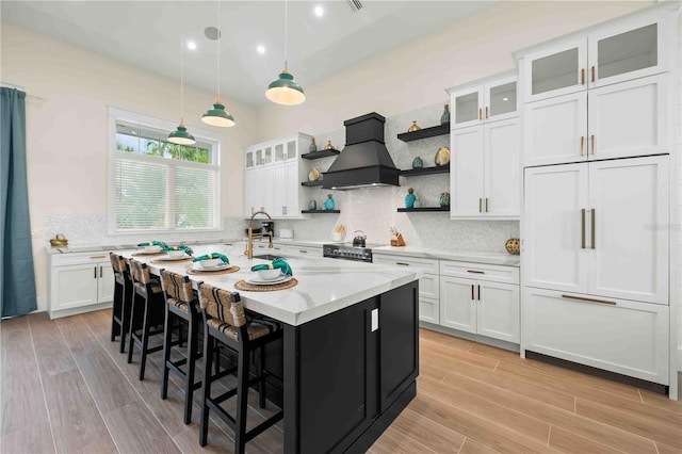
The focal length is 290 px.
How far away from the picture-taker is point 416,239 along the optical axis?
13.8 feet

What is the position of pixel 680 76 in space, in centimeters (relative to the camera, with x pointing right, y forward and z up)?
(311, 270, 138)

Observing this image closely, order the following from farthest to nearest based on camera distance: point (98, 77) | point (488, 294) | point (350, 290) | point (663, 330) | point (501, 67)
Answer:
point (98, 77) → point (501, 67) → point (488, 294) → point (663, 330) → point (350, 290)

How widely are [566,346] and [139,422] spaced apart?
10.9ft

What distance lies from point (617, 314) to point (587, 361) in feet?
1.52

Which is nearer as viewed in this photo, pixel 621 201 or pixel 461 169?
pixel 621 201

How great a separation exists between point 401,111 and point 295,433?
4.20 m

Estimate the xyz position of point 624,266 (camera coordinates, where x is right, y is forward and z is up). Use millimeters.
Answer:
(2228, 2307, -314)

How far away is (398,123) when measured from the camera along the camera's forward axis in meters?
4.36

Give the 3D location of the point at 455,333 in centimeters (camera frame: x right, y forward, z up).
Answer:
(129, 331, -120)

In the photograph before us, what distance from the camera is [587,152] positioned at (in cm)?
244

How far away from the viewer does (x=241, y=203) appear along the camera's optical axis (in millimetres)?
6438

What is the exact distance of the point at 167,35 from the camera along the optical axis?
4.10 m

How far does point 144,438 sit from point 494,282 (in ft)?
10.0

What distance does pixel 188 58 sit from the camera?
4.65m

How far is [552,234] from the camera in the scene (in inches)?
103

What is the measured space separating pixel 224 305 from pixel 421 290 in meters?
2.52

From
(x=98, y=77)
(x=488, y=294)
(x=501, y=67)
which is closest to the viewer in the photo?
(x=488, y=294)

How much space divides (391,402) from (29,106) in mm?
5676

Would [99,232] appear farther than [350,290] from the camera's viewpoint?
Yes

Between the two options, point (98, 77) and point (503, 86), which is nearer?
point (503, 86)

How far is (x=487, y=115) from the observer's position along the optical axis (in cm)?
321

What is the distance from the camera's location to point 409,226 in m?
4.26
